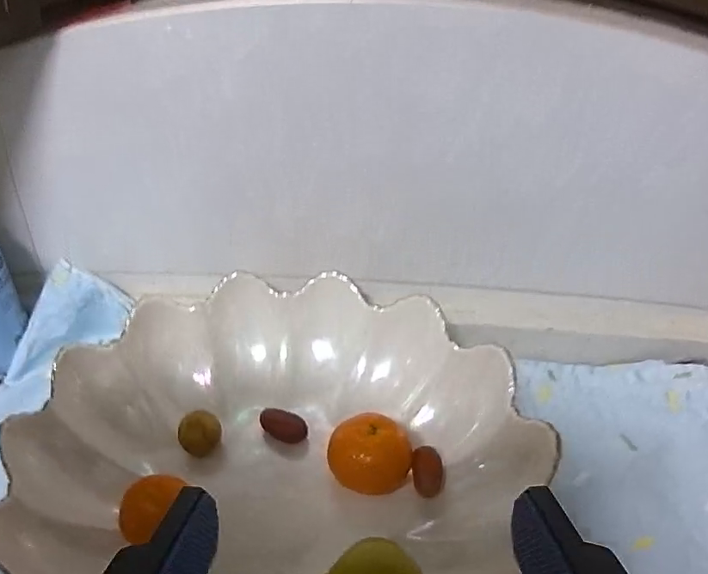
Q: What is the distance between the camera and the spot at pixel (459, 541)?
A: About 235 mm
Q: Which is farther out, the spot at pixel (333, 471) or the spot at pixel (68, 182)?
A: The spot at pixel (68, 182)
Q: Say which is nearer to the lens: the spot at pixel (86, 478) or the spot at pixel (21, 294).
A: The spot at pixel (86, 478)
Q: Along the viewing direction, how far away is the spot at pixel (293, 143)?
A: About 310 mm
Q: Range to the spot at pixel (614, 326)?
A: About 347 mm
